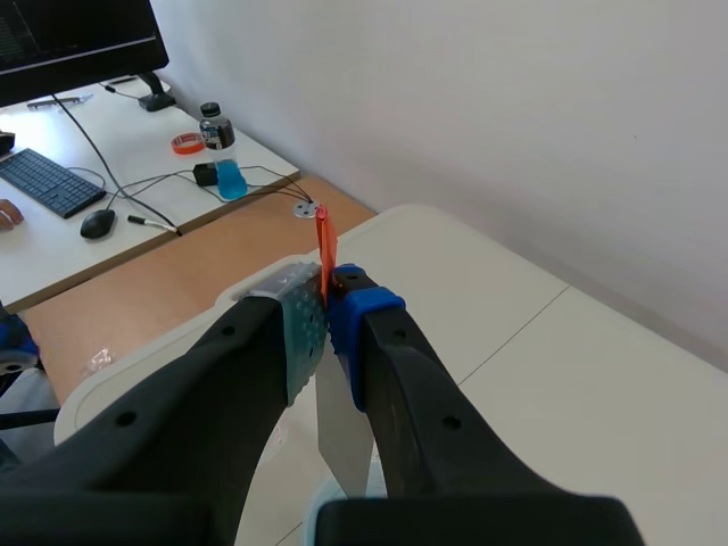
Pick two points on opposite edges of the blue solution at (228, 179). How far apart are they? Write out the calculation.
Actual size: about 8.9 cm
Opposite edges: (220, 162), (237, 197)
Apparent size = sqrt((237 - 220)^2 + (197 - 162)^2) = 39 px
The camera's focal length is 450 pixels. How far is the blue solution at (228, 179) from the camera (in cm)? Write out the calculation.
Distance from the camera = focal length * actual size / apparent size = 450 * 8.9 / 39 = 102.7 cm
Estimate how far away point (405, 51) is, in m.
0.74
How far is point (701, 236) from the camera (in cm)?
53.4
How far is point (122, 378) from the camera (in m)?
0.47
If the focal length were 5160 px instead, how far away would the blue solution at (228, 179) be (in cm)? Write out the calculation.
Distance from the camera = focal length * actual size / apparent size = 5160 * 8.9 / 39 = 1177.5 cm
